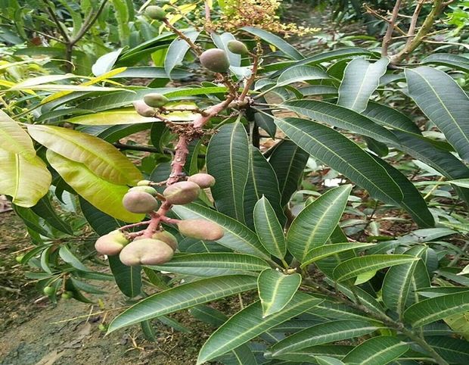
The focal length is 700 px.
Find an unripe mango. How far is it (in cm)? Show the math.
Location: (146, 252)
Edges: (119, 254), (172, 251)
Size in the image = sqrt((172 - 119)^2 + (254 - 251)^2) = 53 px
Physical size: about 5.3 cm
Depth = focal length * physical size / size in the image = 700 * 5.3 / 53 = 70.0 cm
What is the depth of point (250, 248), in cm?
97.6
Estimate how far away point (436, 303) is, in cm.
93.2
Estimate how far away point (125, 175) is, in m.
0.99
